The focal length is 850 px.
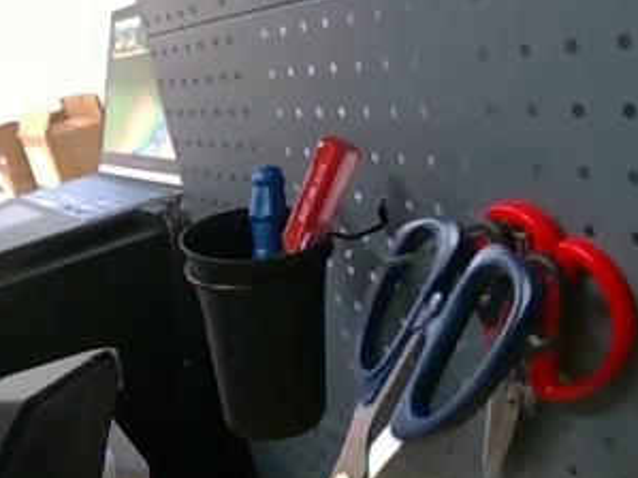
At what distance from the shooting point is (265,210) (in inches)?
18.28

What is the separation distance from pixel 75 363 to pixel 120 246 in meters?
0.706

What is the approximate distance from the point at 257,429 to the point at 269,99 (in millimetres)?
202

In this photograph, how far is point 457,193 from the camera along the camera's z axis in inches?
15.61

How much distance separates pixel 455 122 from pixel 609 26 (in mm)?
96

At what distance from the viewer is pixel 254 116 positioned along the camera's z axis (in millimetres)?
556

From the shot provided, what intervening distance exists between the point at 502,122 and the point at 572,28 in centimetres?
5.5

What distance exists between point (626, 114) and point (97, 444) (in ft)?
0.838

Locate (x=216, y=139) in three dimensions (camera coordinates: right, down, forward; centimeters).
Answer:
(-7.4, -7.1, 62.4)

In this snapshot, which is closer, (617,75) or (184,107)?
(617,75)

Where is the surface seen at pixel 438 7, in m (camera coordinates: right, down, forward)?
(0.051, -0.098, 0.370)

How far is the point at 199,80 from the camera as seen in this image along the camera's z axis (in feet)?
2.010

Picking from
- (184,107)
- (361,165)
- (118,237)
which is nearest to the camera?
(361,165)

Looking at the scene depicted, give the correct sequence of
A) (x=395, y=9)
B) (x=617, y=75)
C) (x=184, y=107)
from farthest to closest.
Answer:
1. (x=184, y=107)
2. (x=395, y=9)
3. (x=617, y=75)

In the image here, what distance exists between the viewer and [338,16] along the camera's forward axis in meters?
0.439

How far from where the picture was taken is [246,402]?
47.0cm

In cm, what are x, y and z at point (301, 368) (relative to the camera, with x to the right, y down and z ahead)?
(-0.9, 7.2, 46.7)

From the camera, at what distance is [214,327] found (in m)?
0.454

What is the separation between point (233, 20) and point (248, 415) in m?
0.245

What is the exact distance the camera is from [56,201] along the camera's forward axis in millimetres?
941

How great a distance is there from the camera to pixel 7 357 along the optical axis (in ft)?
2.429

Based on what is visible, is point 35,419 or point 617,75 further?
point 617,75

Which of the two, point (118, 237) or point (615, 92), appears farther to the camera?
point (118, 237)
